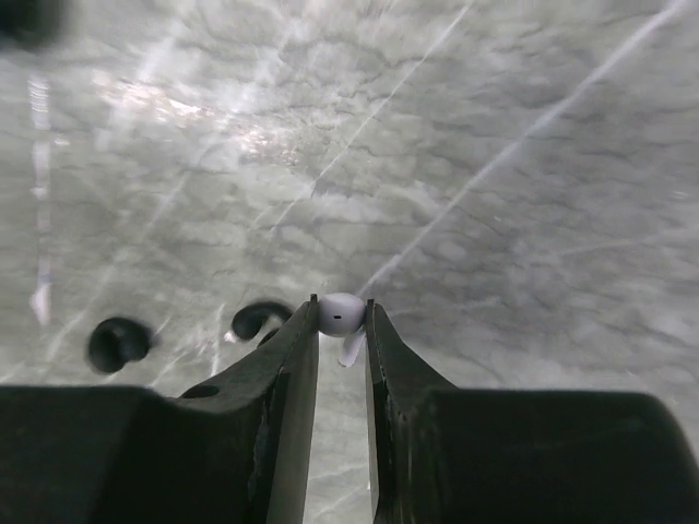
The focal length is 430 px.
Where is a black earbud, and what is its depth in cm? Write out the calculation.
Position in the image: (120, 341)
Endpoints: (106, 319), (127, 361)
Size in pixels = sqrt((127 - 106)^2 + (361 - 319)^2) = 47 px
Real size: about 2.0 cm
Depth = focal length * real size / size in pixels = 430 * 2.0 / 47 = 18.3 cm
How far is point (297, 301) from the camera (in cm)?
17.1
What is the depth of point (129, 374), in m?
0.201
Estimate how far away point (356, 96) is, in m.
0.135
